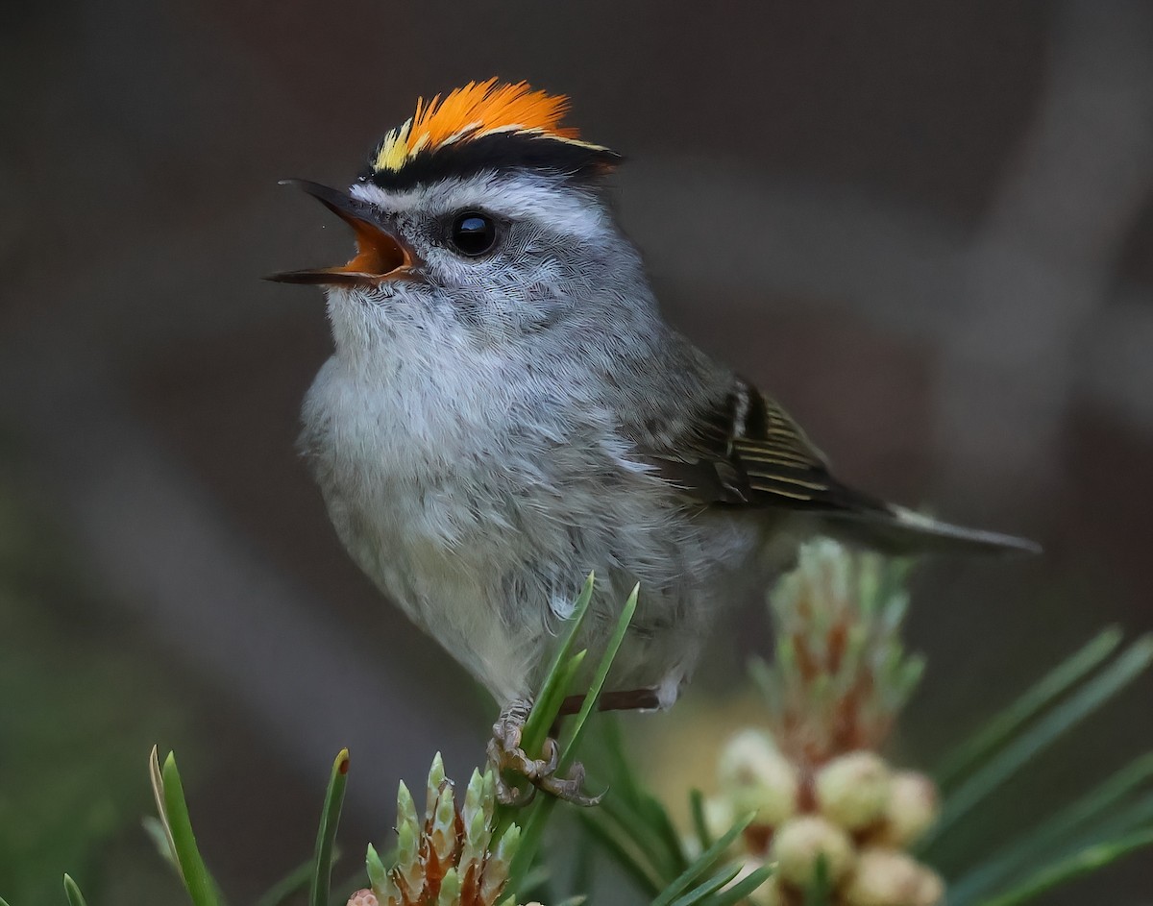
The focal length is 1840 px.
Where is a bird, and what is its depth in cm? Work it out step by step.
Position in the image: (547, 419)
Edge pixels: (374, 154), (697, 655)
Apparent size = √((697 - 374)² + (655 - 154)²) = 596 px
True size ≈ 4.9 cm
Depth = focal length × true size / apparent size = 1840 × 4.9 / 596 = 15.1 cm
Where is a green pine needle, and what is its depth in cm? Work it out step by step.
Position in the image: (577, 722)
Edge pixels: (511, 890), (592, 576)
Apparent size = √((592 - 511)² + (890 - 576)²) = 324 px
True size ≈ 2.0 cm
Depth = focal length × true size / apparent size = 1840 × 2.0 / 324 = 11.4 cm
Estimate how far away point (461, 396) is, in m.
0.147
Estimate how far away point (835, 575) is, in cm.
13.8
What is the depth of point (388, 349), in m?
0.148
